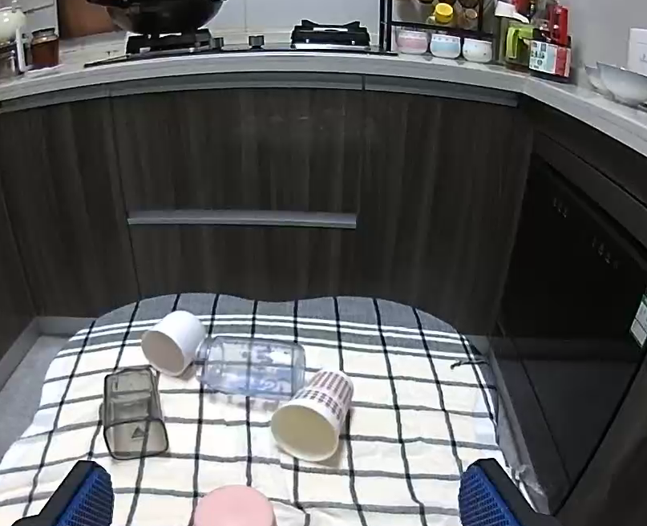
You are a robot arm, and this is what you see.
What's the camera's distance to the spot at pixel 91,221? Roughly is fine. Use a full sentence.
The depth at the spot at pixel 91,221 is 1230 millimetres.
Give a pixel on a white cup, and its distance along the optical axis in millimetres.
172,341, 573 millimetres
